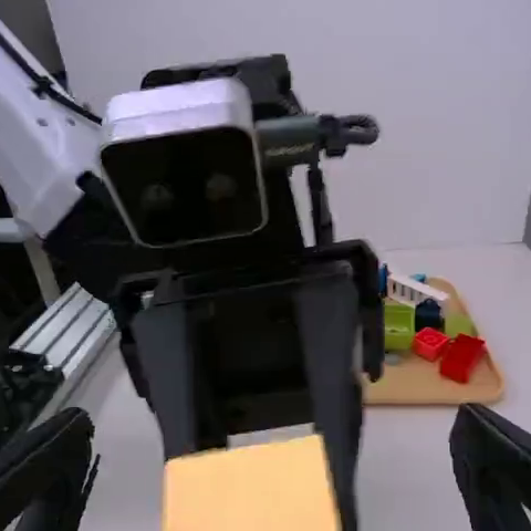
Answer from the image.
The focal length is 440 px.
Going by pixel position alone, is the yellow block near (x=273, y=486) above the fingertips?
no
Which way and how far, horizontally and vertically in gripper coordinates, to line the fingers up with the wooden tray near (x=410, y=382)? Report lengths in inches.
right 6.3 / down 10.3
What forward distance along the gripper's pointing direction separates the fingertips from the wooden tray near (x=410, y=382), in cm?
32.5
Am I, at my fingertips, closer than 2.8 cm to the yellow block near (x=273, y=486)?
yes
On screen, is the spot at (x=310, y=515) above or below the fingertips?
below
